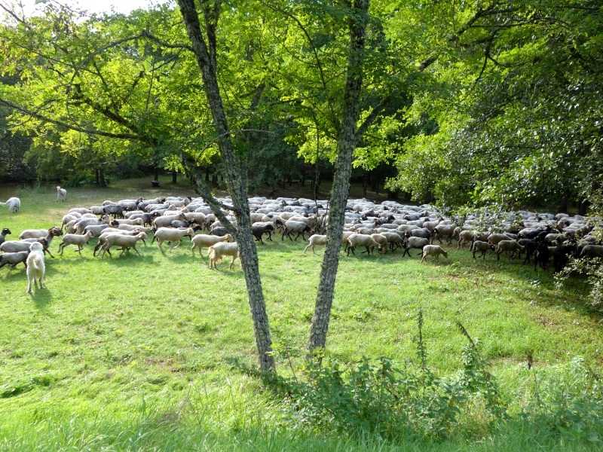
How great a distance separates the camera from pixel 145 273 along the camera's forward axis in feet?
41.3

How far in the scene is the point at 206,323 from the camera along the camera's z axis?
8664mm

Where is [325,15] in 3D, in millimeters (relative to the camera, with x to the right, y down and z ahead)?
(311, -2679, 4887)

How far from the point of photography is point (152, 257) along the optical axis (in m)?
14.9

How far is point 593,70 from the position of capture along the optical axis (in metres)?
6.53

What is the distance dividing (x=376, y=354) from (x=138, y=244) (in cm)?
1354

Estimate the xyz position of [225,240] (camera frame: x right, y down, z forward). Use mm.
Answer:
(-2978, 578, 15109)

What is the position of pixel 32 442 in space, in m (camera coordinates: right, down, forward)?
(-1.87, 1.50, 2.66)

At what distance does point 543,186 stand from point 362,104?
12.7 ft

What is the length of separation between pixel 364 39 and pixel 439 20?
2.15m

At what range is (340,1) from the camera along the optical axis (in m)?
5.00

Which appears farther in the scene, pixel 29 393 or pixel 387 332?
pixel 387 332

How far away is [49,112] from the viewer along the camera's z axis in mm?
6391

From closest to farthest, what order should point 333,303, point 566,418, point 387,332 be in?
1. point 566,418
2. point 387,332
3. point 333,303

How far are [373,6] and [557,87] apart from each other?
3800 mm

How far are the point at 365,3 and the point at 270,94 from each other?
2.18m

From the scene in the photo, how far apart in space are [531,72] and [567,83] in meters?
0.67

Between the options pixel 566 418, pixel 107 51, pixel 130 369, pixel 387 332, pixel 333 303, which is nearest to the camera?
pixel 566 418

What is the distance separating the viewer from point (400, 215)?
24.7m

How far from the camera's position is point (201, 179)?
18.6 feet

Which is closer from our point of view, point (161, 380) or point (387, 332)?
point (161, 380)

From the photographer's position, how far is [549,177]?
679 cm
